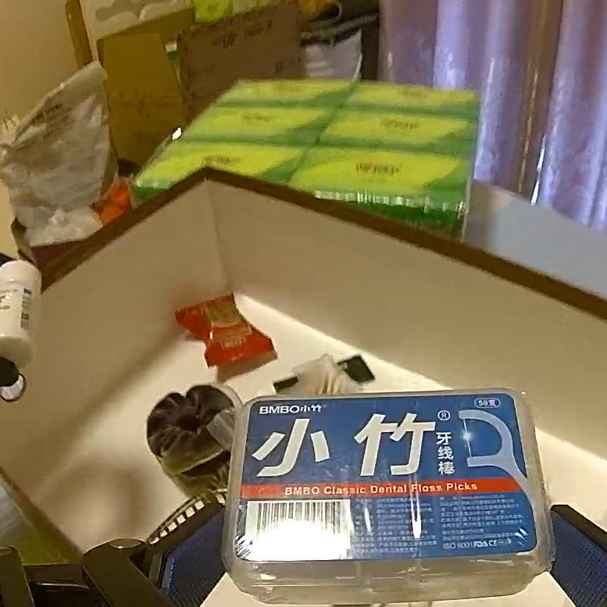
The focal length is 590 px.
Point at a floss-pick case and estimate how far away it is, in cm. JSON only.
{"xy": [383, 498], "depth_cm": 12.8}
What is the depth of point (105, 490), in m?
0.334
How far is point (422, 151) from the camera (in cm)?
44.1
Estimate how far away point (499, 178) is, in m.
1.497
